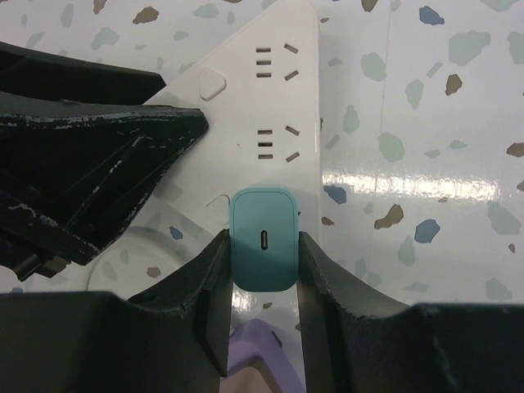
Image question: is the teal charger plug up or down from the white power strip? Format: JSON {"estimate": "down"}
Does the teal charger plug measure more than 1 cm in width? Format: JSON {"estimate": true}
